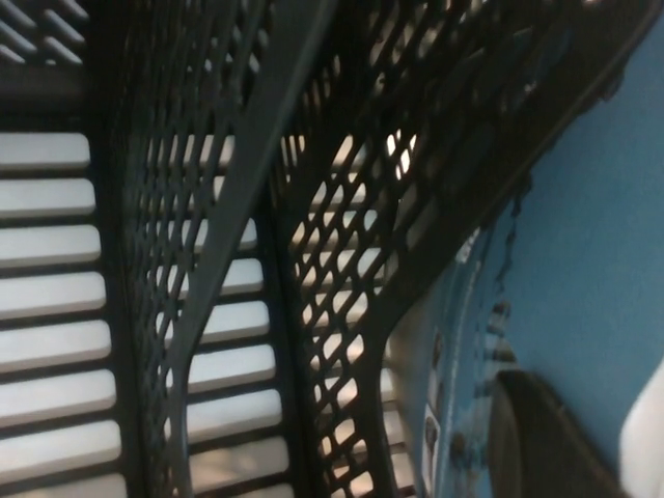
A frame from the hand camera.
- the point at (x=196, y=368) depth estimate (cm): 30.5
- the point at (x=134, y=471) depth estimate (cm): 28.2
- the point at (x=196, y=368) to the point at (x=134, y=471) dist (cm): 5.3
